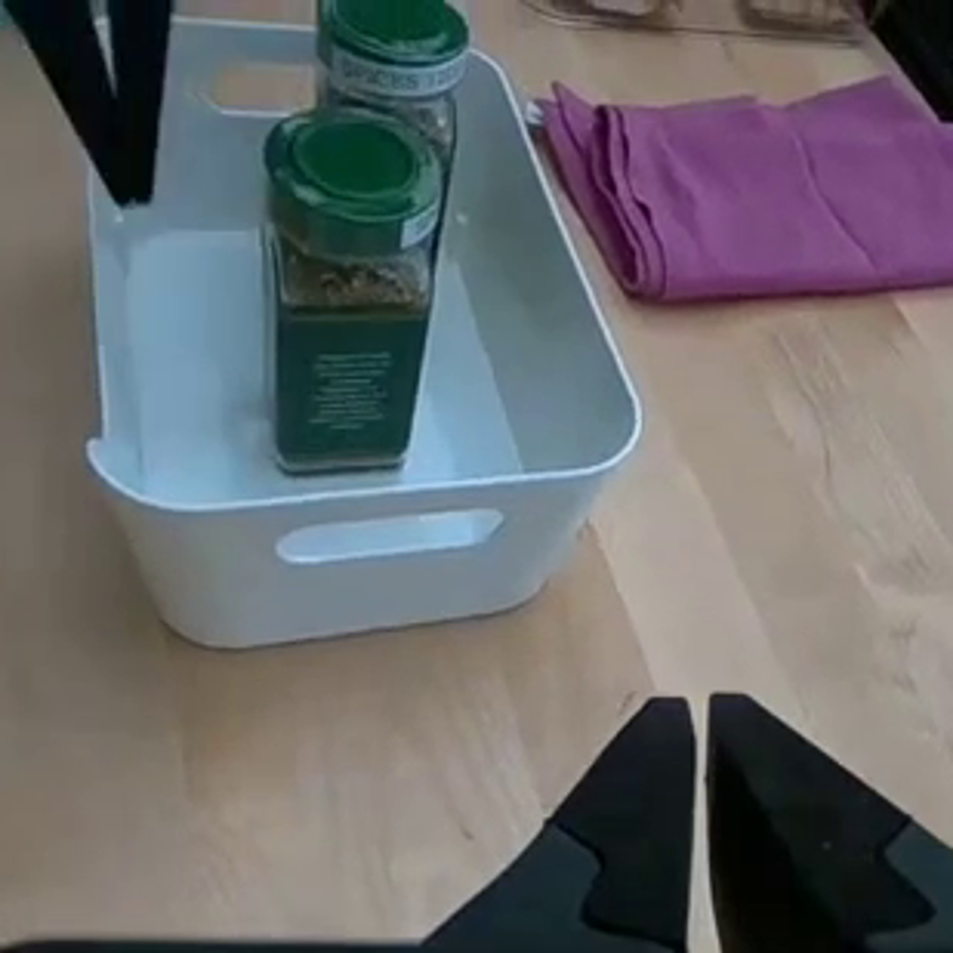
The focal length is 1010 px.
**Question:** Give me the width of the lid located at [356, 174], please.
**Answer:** 4 centimeters

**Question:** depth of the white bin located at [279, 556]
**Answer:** 25 centimeters

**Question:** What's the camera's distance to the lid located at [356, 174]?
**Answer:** 25 centimeters

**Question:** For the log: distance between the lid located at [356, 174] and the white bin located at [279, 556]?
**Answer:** 10 centimeters

